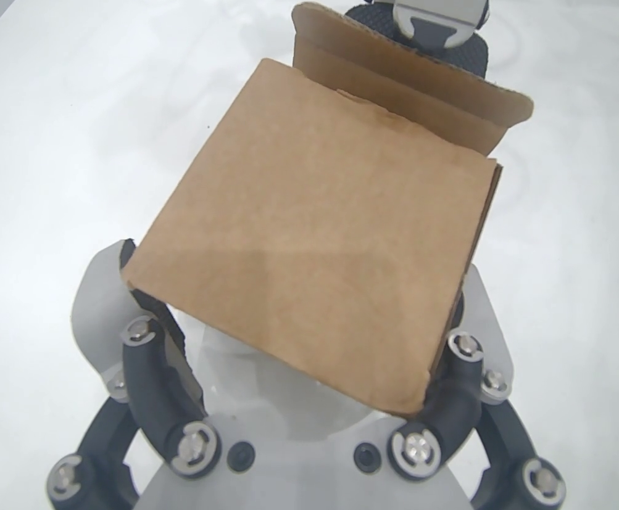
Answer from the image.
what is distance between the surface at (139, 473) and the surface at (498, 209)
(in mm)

232 millimetres

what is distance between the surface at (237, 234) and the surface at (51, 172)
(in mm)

166 millimetres

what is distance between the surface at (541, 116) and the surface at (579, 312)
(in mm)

134 millimetres

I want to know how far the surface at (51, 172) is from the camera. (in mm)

166 millimetres

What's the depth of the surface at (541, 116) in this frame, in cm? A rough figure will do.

20 centimetres

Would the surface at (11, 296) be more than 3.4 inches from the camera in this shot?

Yes

